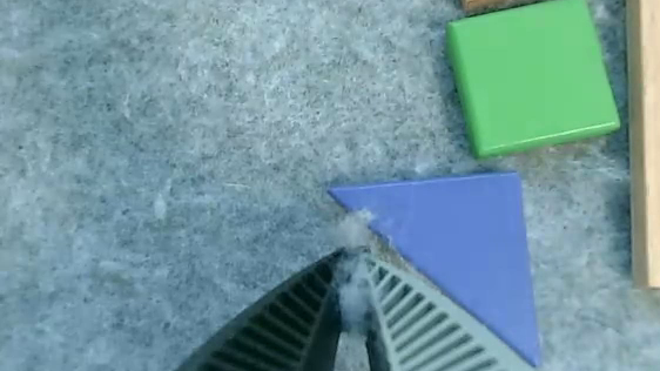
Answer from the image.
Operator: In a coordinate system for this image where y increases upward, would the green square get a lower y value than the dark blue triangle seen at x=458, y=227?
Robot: no
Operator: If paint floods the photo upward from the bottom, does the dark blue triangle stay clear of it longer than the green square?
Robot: no
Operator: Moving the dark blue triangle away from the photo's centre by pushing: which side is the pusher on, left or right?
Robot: left
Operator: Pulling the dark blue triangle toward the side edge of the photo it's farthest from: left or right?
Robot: left
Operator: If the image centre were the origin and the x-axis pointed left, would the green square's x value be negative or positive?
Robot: negative
